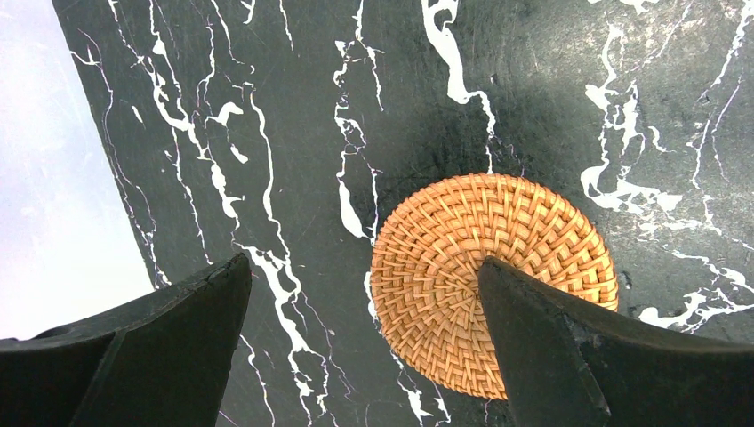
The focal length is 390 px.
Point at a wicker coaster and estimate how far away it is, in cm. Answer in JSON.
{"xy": [480, 215], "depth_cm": 14.2}
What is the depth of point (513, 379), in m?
0.115
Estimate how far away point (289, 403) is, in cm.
22.2
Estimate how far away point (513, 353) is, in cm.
11.5
